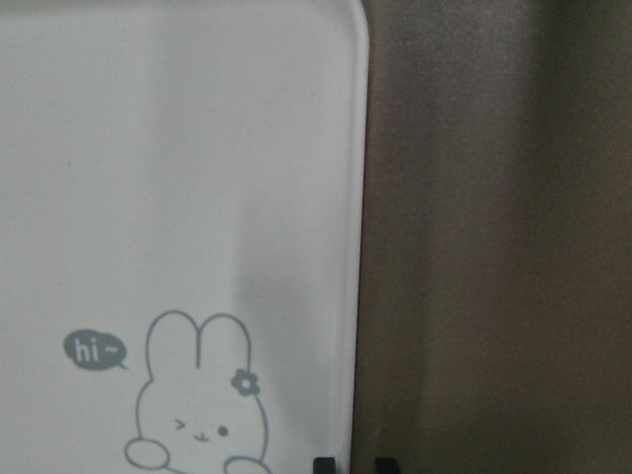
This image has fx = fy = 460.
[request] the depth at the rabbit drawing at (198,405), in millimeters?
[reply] It's roughly 169 millimeters from the lens.
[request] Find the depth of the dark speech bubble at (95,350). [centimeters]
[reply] The depth is 17.8 centimeters.
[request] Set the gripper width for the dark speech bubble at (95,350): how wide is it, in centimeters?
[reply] I'd estimate 1.6 centimeters.
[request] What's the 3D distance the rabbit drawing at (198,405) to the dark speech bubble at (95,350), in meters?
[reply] Around 0.047 meters.
